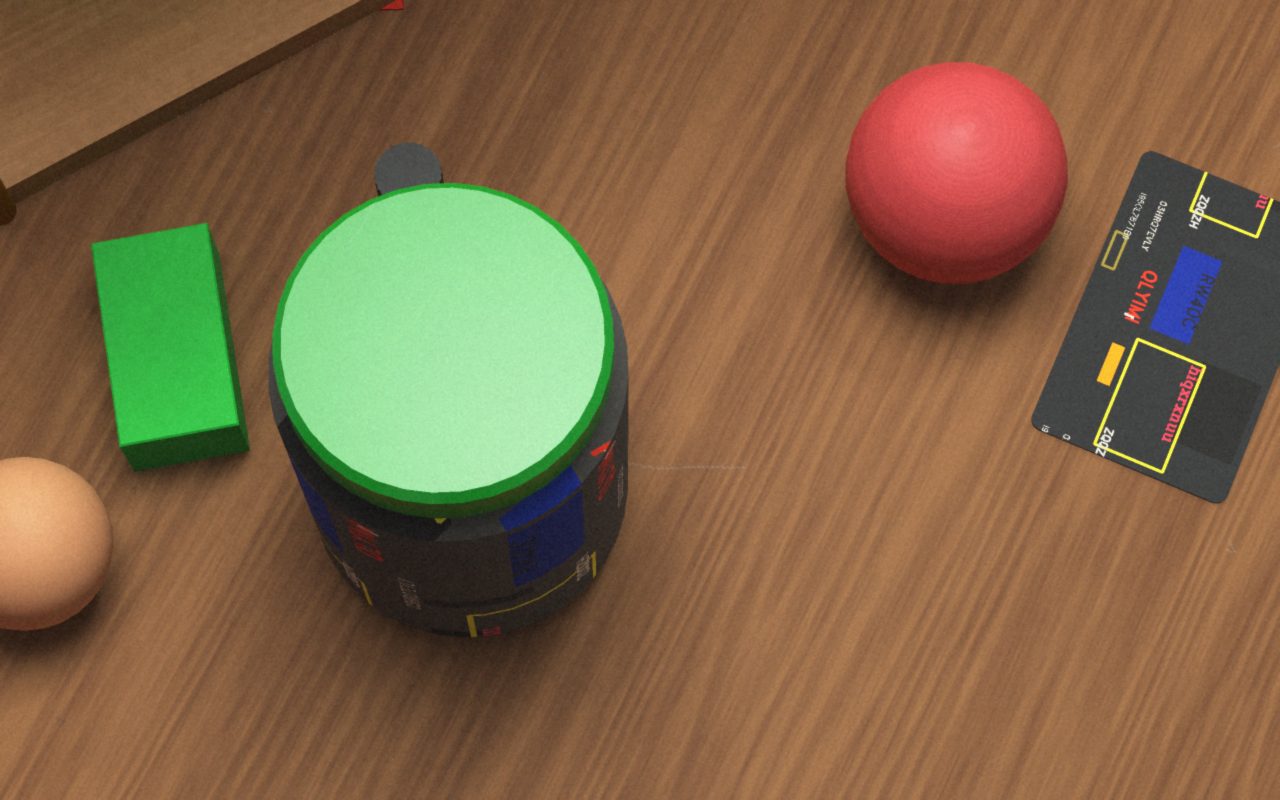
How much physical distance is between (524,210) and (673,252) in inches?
4.97

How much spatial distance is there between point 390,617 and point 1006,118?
198 millimetres

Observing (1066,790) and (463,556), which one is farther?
(1066,790)

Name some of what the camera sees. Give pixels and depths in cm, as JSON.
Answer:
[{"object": "ball", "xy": [956, 172], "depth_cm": 65.6}, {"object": "jar", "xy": [455, 407], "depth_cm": 57.1}]

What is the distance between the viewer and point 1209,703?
2.195 ft

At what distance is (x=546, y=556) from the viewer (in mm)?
618

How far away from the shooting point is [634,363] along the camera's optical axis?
69.7 centimetres

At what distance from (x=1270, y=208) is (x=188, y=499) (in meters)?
0.296

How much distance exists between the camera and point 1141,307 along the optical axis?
2.302 feet

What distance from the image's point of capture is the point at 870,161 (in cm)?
66.8

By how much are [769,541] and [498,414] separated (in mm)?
132

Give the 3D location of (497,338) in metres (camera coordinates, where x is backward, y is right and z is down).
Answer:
(-0.576, -0.031, -0.013)

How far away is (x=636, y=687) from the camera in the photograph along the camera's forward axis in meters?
0.669

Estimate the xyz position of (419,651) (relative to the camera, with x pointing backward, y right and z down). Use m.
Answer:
(-0.672, -0.056, 0.063)

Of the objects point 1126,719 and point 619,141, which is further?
point 619,141

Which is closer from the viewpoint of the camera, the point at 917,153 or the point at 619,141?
the point at 917,153

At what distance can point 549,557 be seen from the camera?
2.034ft

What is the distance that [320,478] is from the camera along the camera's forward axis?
1.917 feet
